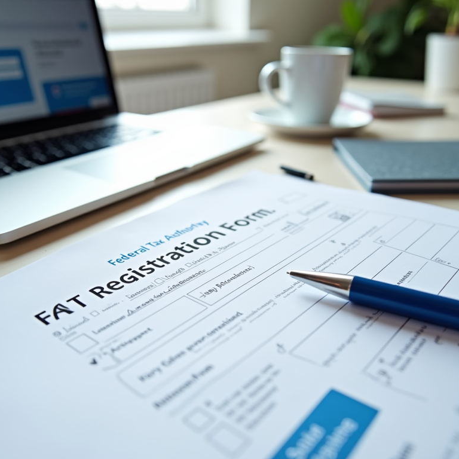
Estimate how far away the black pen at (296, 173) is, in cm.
53.4
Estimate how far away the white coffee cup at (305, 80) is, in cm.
72.1
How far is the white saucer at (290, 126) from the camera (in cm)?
75.2
